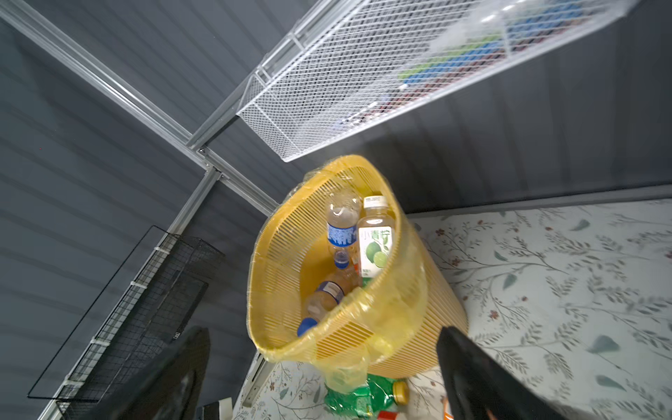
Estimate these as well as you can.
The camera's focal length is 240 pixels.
Along the line the hand is pointing, how far ahead of the fingertips does the blue-capped bottle at column 339, row 282 lie? Answer in centimetres. Answer: roughly 27 cm
Quick one: is the bin at column 381, row 308 leftward of the tool tip? Answer yes or no. Answer: no
How far left or right of the fingertips is the blue-capped bottle at column 339, row 282? Answer in centimetres. Answer: right 3 cm
Please estimate how far the bin at column 381, row 308 lies ahead of the gripper tips along its pointing axis. Answer in centimetres. Answer: roughly 9 cm
